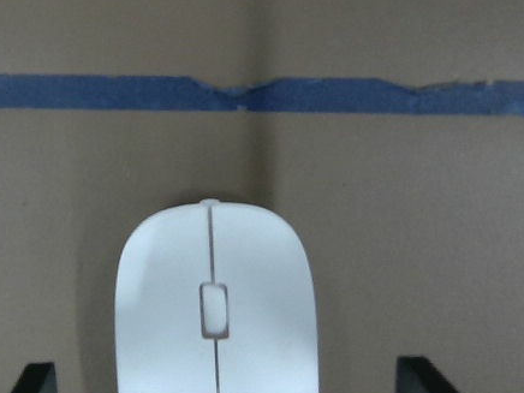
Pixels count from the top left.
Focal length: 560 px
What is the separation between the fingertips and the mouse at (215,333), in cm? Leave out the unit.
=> 1.3
